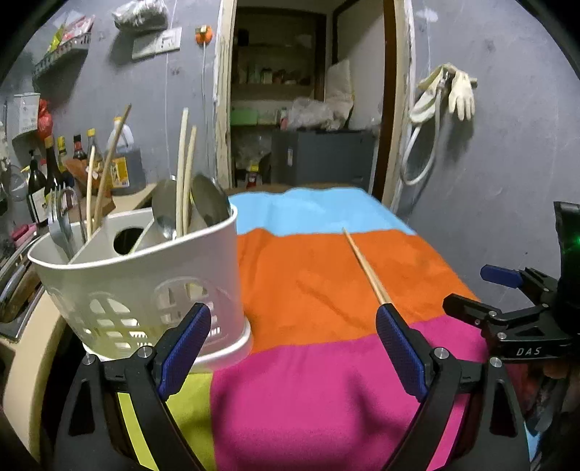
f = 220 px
The distance between the lens and the spot at (149, 191) is 0.568 m.
The camera depth at the spot at (162, 221) is 0.147 m.
Between the spot at (248, 353) and the spot at (464, 302), the more distant from the lens is the spot at (248, 353).
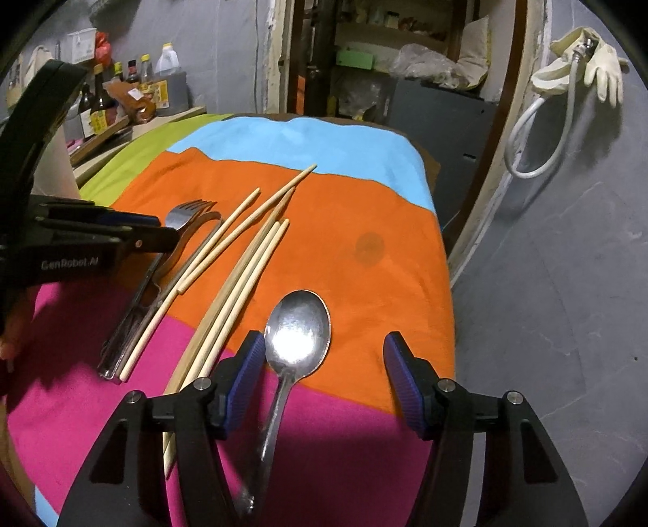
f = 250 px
The distance between the lens and the spot at (305, 198) is 0.214 m.
The camera depth at the spot at (193, 326) is 0.125 m.
Between the spot at (366, 231) and the spot at (368, 409), the more distant from the lens is the spot at (366, 231).
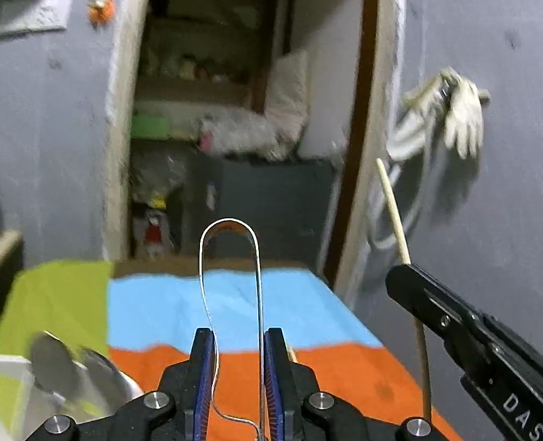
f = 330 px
The distance between the lens and the spot at (130, 85) is 0.641 m.
The camera depth at the spot at (296, 65) is 1.564 m.
Between the spot at (437, 184) and the spot at (143, 141), the more distant from the lens is the spot at (143, 141).
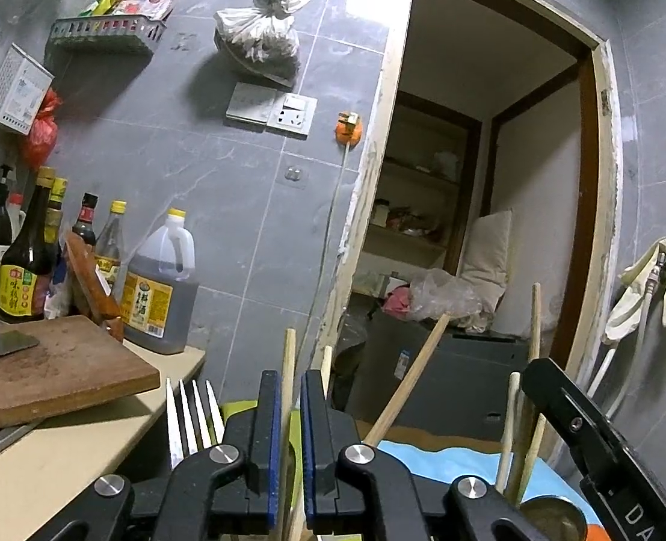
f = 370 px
The distance between the lens and the spot at (570, 183) is 1.214 m.
The camera depth at the spot at (460, 129) is 2.077 m.
Between the spot at (469, 222) and the spot at (198, 251), the more distant from the lens is the spot at (469, 222).
